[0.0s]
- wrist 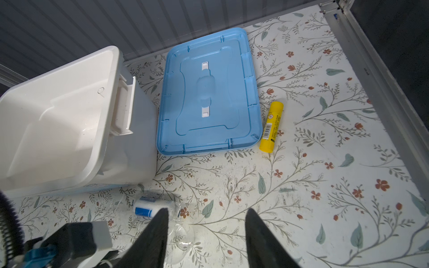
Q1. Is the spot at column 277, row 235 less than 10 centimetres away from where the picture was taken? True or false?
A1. False

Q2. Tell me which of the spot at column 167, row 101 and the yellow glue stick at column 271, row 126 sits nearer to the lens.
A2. The yellow glue stick at column 271, row 126

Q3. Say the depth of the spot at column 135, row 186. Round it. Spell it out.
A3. Thirty-six centimetres

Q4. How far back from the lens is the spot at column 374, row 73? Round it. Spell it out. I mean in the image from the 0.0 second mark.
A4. Thirty-one centimetres

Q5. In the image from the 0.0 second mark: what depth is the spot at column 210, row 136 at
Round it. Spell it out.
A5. Thirty-four centimetres

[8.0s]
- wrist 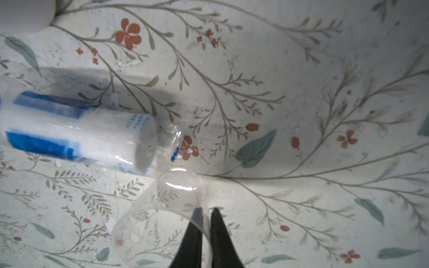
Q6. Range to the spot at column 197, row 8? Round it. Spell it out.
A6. Eight centimetres

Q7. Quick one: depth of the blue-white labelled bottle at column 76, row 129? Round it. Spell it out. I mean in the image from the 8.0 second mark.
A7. Eight centimetres

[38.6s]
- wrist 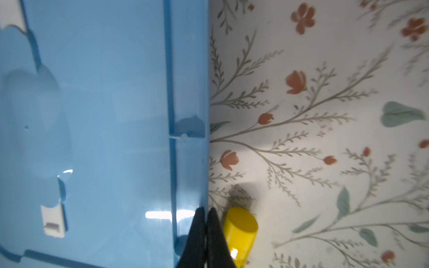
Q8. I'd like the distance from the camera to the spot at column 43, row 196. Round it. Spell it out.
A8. Twelve centimetres

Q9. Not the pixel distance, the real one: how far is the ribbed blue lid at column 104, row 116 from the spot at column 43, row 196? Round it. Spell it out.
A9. Nine centimetres

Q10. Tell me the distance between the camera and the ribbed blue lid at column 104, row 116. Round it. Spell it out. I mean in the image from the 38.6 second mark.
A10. Ten centimetres

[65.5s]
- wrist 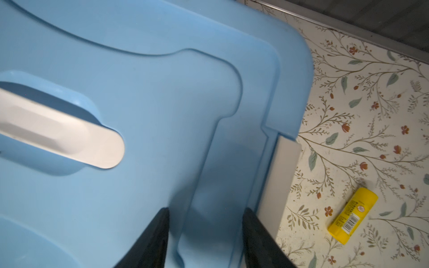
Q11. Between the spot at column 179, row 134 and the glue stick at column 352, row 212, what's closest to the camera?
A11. The spot at column 179, row 134

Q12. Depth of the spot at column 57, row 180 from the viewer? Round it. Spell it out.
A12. Ten centimetres

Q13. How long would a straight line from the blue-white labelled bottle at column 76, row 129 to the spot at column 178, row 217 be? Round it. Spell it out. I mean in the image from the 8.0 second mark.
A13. Ten centimetres

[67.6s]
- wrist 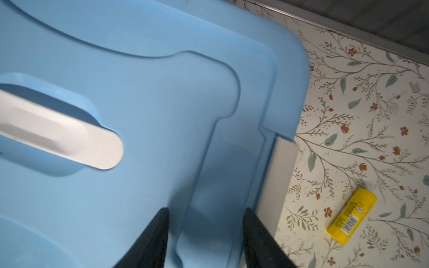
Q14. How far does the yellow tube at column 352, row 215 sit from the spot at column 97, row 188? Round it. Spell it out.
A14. Thirty-seven centimetres

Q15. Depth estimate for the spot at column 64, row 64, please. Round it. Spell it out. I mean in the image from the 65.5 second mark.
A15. Ten centimetres

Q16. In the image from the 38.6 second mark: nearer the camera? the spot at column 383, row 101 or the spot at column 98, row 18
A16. The spot at column 98, row 18

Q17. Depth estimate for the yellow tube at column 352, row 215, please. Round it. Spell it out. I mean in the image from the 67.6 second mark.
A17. Twenty-five centimetres

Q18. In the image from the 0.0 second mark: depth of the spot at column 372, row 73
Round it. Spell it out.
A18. Thirty-one centimetres

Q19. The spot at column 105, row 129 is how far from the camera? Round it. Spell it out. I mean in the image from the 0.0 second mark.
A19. Twenty-one centimetres

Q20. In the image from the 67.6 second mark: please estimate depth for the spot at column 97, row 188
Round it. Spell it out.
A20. Ten centimetres

